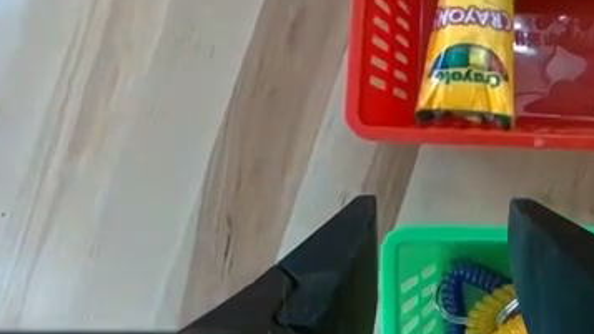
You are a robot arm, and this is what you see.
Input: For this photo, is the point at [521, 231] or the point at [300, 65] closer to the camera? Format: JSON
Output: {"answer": "point at [521, 231]"}
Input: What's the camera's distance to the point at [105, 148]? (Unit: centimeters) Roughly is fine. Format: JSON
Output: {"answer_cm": 27}
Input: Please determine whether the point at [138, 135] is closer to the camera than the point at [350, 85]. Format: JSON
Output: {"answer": false}
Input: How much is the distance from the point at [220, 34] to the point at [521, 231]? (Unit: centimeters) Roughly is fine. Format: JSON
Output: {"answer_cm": 19}
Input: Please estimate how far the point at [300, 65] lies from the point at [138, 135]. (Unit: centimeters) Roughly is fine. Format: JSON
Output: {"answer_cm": 8}
